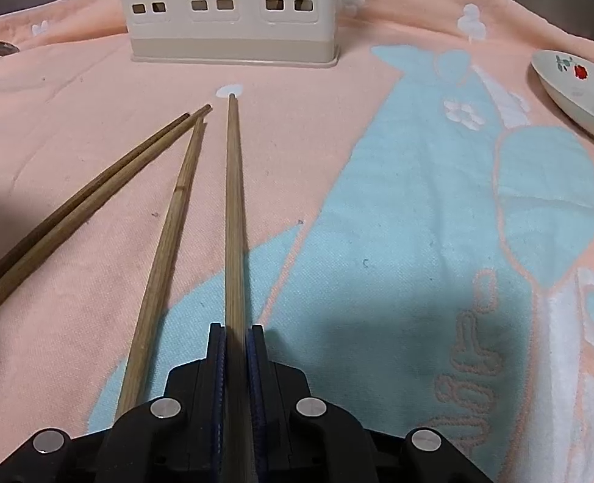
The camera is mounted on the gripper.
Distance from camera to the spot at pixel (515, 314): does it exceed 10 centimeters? yes
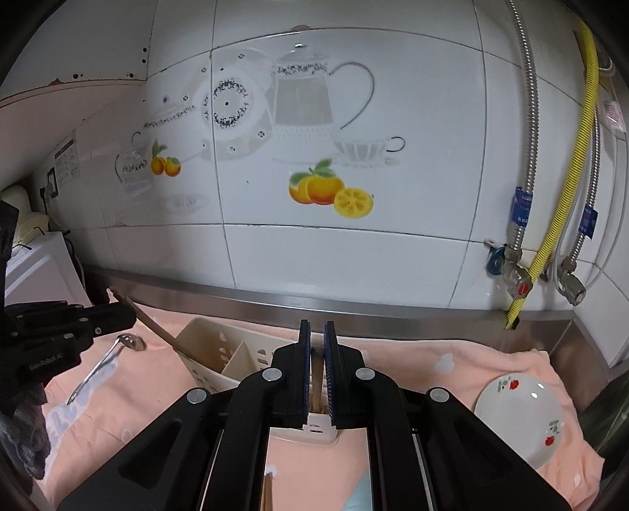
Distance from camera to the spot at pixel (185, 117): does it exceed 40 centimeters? no
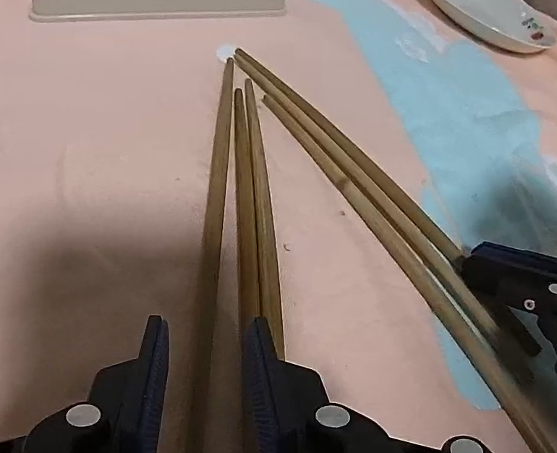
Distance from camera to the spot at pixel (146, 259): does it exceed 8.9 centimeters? yes
